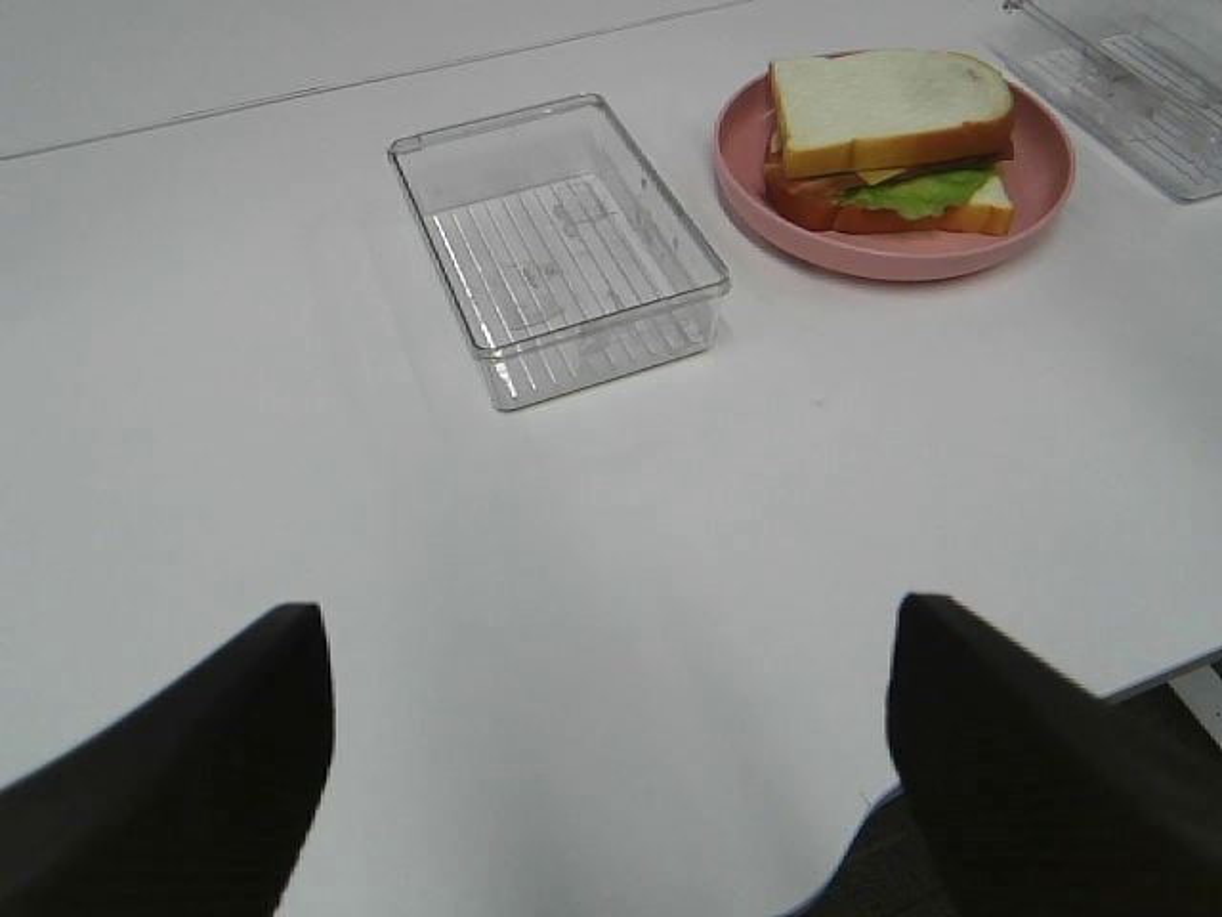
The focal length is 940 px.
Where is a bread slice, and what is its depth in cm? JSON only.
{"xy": [871, 109], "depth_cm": 53.5}
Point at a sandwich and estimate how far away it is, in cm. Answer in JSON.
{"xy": [888, 142], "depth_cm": 52.2}
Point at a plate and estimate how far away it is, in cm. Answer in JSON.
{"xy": [1037, 176], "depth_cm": 56.0}
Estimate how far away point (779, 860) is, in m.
0.334
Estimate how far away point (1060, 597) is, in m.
0.399
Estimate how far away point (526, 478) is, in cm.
44.7
